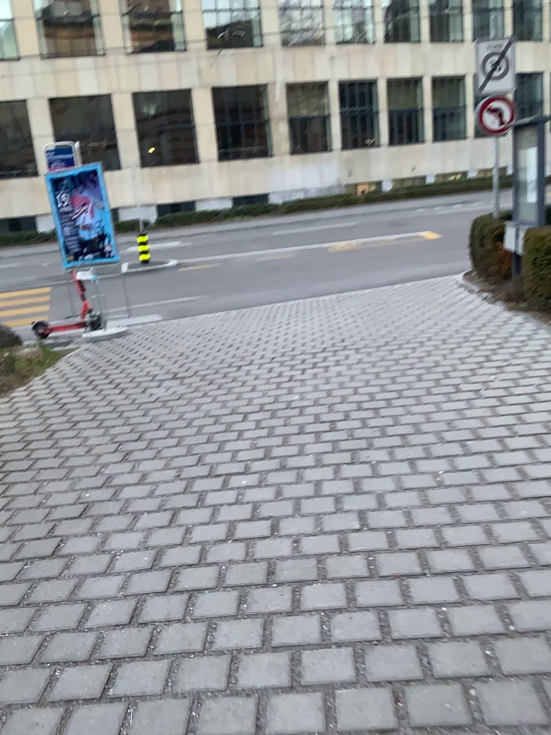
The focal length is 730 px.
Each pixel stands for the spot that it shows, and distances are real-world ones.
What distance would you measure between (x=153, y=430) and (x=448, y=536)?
8.03ft

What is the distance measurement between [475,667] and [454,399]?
2764 millimetres

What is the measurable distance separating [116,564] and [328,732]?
138 cm

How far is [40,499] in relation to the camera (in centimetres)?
398

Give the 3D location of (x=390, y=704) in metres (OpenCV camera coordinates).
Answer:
(0.33, 0.96, 2.10)

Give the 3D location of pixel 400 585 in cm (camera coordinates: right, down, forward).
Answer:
(46, 80, 272)

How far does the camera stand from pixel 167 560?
10.2ft

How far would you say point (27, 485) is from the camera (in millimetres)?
4218

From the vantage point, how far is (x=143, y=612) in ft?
8.91

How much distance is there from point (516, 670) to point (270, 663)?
0.75m

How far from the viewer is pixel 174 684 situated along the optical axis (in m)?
2.29

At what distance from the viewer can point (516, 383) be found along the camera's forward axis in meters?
5.00

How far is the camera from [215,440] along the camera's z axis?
460 cm

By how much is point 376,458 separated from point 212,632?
5.69 ft

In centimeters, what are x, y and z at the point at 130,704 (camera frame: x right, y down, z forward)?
(-44, 102, 222)

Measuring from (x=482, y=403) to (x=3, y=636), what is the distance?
10.4 feet

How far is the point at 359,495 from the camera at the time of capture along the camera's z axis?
3573mm

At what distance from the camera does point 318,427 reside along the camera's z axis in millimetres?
4660
